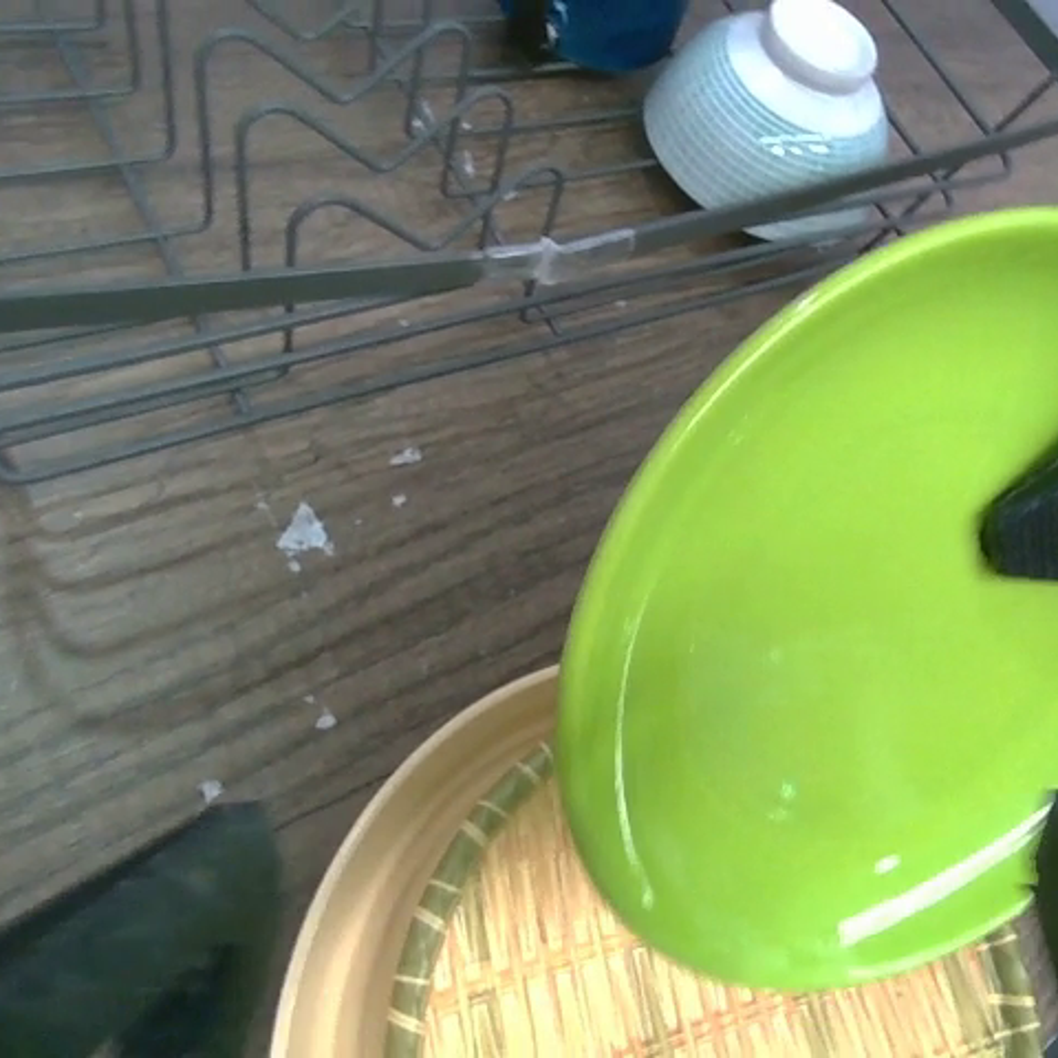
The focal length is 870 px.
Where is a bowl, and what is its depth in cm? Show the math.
Location: (765, 109)
Opposite edges: (646, 134), (873, 70)
Span in pixels = sqrt((873 - 646)^2 + (134 - 70)^2) = 236 px
True span: about 9.4 cm
Distance from the camera = focal length * true span / span in pixels = 870 * 9.4 / 236 = 34.7 cm
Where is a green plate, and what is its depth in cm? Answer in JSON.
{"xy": [825, 721], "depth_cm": 16.6}
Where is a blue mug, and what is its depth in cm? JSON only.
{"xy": [600, 34], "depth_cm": 36.4}
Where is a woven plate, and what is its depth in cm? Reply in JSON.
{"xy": [457, 937], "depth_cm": 21.2}
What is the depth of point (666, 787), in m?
0.149
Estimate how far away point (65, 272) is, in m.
0.269
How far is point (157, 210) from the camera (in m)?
0.291
